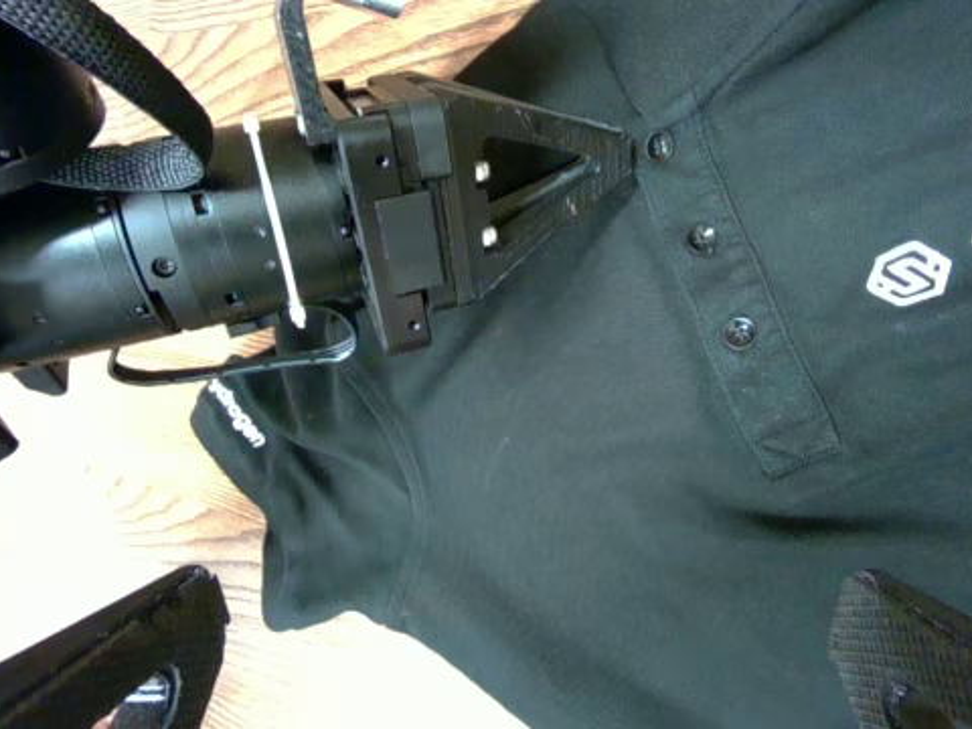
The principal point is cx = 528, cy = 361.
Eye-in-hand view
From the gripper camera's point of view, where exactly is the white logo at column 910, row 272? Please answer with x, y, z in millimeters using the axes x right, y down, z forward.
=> (126, -30, 216)
